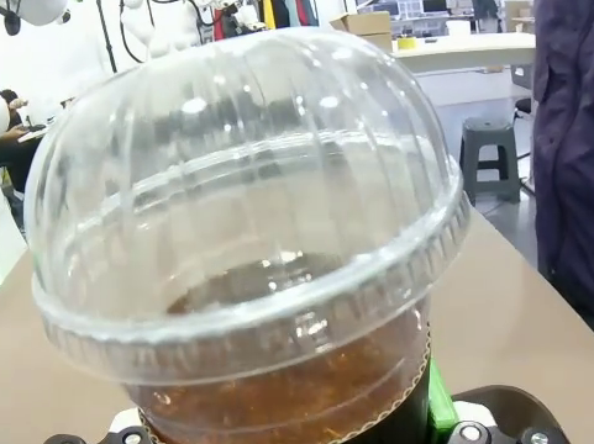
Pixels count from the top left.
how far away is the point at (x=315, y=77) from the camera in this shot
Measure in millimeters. ~82 mm.
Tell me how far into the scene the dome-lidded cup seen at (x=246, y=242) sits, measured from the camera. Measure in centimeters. ~7.7 cm.
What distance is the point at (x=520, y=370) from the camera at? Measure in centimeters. ~24.8 cm.
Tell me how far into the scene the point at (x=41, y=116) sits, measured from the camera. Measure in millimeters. ~2156 mm.
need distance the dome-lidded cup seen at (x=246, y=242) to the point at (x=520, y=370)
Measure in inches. ~9.6 in.
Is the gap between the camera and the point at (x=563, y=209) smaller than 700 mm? Yes.
